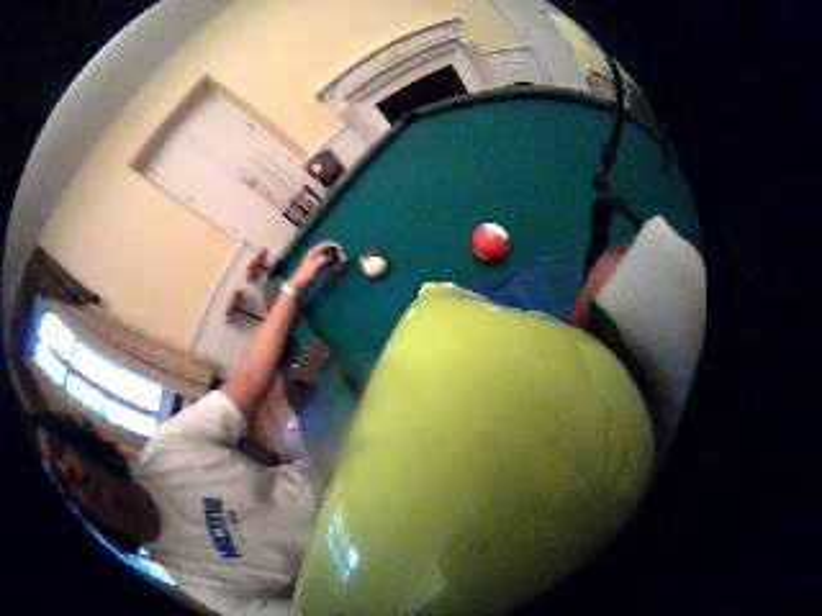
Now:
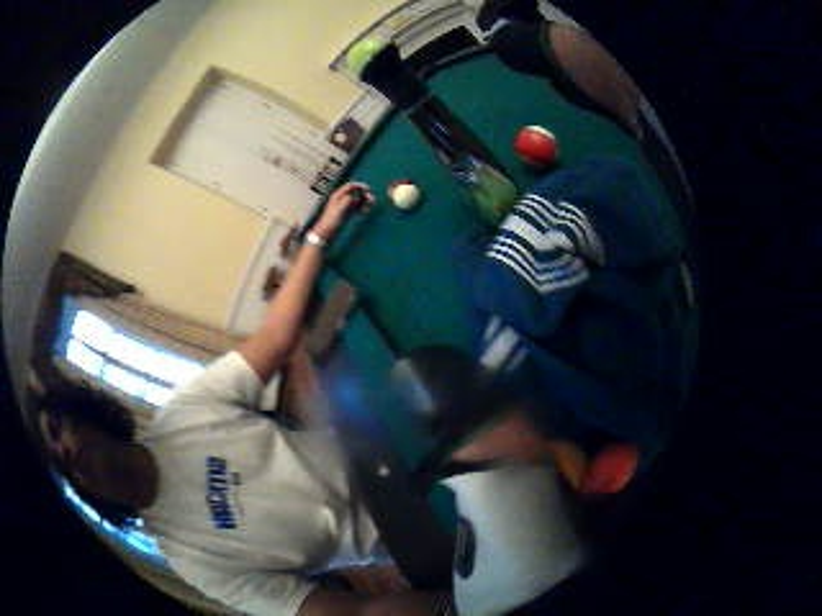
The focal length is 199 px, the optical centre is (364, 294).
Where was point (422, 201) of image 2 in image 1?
[388, 272]
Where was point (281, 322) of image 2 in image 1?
[259, 364]
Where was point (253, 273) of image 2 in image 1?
[218, 294]
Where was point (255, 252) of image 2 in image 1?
[223, 273]
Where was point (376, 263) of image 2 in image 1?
[346, 321]
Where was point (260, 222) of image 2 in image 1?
[231, 242]
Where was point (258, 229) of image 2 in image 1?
[228, 250]
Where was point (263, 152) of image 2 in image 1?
[240, 172]
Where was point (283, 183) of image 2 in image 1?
[257, 206]
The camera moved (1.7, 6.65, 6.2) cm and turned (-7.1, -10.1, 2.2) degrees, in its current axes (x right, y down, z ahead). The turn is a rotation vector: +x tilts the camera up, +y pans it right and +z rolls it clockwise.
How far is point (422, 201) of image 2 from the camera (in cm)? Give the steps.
Same point in image 1: (388, 272)
Lens distortion: too large to triangulate
Depth ≈ 33.7 cm
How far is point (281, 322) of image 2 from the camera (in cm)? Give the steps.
Same point in image 1: (259, 364)
Lens distortion: too large to triangulate
Depth ≈ 41.6 cm
